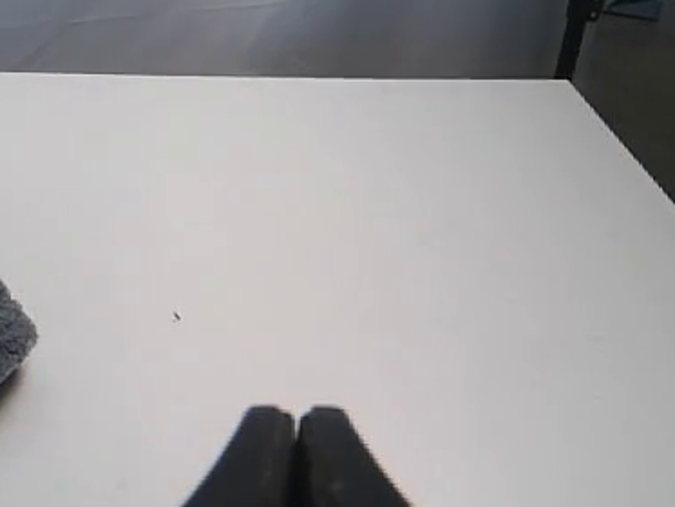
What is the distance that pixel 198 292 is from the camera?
17.92 inches

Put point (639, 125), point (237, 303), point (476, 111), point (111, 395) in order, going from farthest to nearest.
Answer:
point (639, 125) > point (476, 111) > point (237, 303) > point (111, 395)

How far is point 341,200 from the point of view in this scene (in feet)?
1.81

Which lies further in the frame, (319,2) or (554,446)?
(319,2)

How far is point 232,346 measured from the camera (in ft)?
1.38

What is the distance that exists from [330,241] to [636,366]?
174 mm

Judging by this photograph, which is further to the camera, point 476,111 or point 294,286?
point 476,111

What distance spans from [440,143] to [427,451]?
11.84 inches

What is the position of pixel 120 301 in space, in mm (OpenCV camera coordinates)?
(-109, 24, 441)

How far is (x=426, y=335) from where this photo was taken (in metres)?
0.45

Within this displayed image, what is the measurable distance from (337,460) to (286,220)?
1.402ft

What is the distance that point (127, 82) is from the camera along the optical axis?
0.66m

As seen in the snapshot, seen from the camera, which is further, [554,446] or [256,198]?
[256,198]

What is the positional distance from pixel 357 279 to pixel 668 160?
80.27 inches

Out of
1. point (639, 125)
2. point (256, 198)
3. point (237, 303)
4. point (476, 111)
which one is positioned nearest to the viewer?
point (237, 303)

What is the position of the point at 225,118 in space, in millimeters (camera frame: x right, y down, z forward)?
(-80, -96, 630)

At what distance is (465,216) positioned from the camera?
21.69 inches

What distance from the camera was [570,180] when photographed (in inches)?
23.84

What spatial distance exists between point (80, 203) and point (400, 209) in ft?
0.63

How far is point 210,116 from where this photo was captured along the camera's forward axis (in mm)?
628

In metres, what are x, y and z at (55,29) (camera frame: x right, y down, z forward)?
(-0.342, -0.271, 1.072)

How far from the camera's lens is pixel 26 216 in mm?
496

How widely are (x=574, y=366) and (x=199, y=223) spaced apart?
21.8cm
